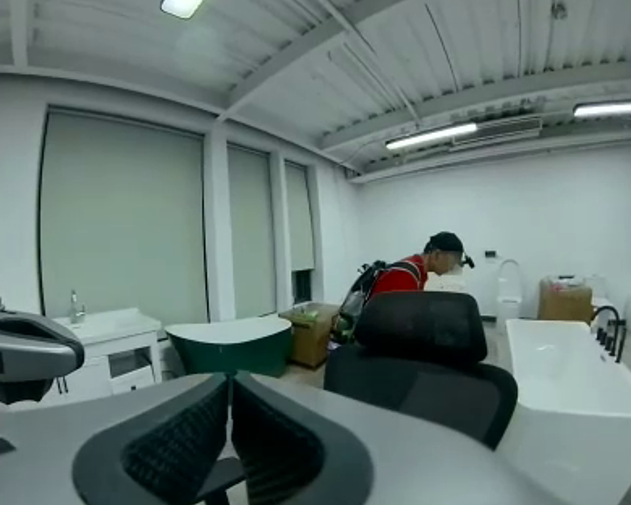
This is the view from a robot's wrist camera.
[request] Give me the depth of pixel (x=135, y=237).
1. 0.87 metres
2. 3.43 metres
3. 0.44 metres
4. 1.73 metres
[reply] 4
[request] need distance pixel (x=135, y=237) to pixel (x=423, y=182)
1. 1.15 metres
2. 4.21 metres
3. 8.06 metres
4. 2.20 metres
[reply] 2
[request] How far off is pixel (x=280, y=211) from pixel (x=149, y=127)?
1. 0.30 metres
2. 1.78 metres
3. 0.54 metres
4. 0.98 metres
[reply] 2
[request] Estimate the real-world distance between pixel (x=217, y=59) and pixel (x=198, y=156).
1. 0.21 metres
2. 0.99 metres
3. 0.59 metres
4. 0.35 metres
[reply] 2
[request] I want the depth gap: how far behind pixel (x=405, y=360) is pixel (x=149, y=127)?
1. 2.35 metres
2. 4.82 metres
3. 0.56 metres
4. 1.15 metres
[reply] 4
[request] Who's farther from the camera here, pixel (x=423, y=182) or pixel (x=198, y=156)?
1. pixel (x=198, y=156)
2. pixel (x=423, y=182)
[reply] 2
